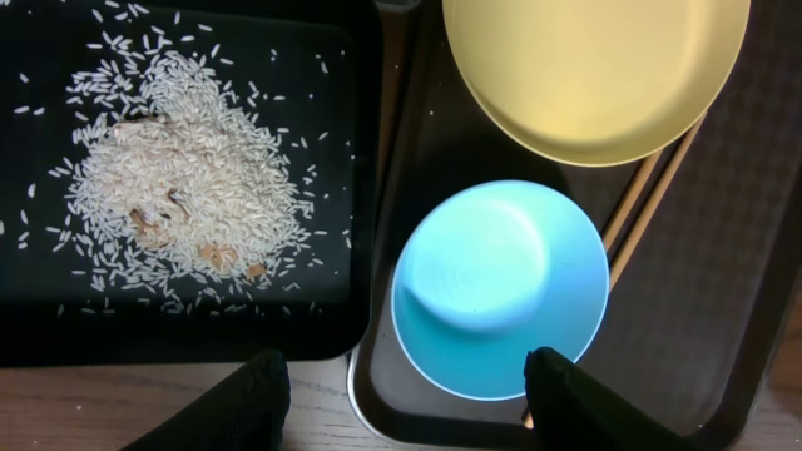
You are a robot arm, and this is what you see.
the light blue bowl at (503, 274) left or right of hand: right
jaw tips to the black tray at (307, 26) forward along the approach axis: 173 mm
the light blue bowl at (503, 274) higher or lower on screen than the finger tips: higher
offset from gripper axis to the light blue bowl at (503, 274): 64 mm right / 70 mm down
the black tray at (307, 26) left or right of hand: left
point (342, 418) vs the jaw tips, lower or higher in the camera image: lower
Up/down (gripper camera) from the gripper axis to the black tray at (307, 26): up
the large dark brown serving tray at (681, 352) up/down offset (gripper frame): 140 mm down
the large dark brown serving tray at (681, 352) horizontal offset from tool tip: 202 mm right
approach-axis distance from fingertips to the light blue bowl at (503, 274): 149 mm
